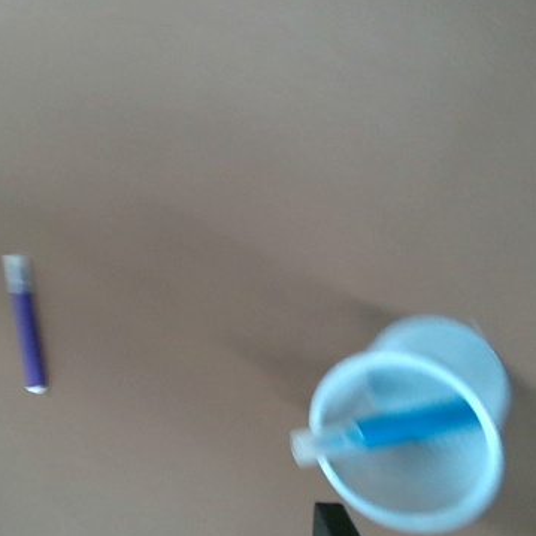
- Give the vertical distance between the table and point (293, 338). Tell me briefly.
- Its height is 0.0cm.
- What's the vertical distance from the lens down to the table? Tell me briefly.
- It's 36.6cm up.
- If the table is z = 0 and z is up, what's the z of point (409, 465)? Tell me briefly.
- It's 3.8cm up.
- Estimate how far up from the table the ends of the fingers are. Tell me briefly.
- The drop is 24.9cm.
